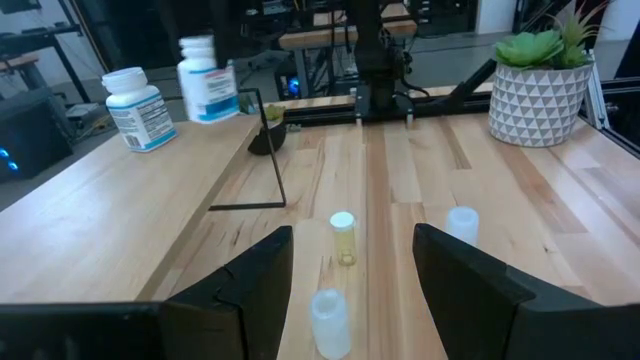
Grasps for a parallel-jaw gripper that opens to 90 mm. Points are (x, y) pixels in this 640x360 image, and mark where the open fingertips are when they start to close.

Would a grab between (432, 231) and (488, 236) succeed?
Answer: Yes

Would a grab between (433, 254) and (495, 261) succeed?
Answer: No

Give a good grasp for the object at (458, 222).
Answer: [[435, 234], [486, 242]]

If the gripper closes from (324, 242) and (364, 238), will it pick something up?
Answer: Yes

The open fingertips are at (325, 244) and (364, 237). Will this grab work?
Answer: Yes

